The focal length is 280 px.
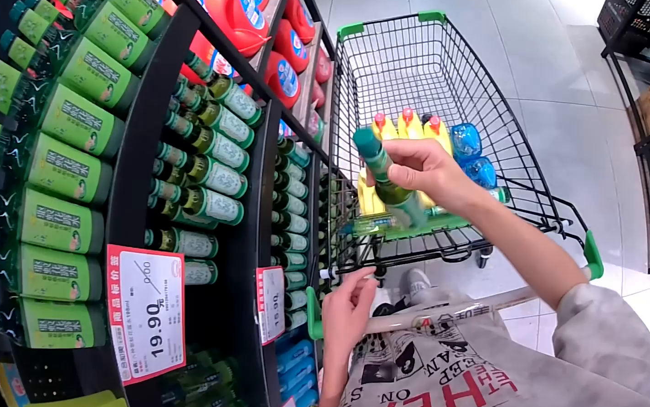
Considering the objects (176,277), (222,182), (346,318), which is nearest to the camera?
(176,277)

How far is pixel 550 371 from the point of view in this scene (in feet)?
0.524

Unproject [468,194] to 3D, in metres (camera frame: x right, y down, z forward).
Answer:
(0.151, -0.009, 0.269)

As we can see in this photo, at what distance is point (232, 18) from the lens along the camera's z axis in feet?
1.963

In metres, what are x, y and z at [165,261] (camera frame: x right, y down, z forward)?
(-0.182, 0.064, 0.274)

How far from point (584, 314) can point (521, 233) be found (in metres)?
0.129

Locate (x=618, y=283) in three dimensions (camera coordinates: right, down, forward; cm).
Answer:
(160.1, 49.1, 85.3)

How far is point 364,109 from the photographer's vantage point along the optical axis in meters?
0.989

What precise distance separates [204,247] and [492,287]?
51.65 inches

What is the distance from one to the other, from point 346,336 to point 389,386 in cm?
9.8

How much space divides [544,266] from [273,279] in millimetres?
453

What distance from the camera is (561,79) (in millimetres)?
1185

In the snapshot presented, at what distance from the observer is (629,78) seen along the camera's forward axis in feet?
2.959

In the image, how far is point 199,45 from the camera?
1.654ft

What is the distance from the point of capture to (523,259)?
268mm

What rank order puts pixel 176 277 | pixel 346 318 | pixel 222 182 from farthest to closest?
pixel 222 182 > pixel 346 318 > pixel 176 277

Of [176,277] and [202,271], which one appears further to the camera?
[202,271]

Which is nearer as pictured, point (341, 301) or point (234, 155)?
point (341, 301)

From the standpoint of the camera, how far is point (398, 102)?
954 mm

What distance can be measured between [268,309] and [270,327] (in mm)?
35

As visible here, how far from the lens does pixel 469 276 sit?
1183mm

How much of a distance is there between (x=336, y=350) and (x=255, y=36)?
0.751m
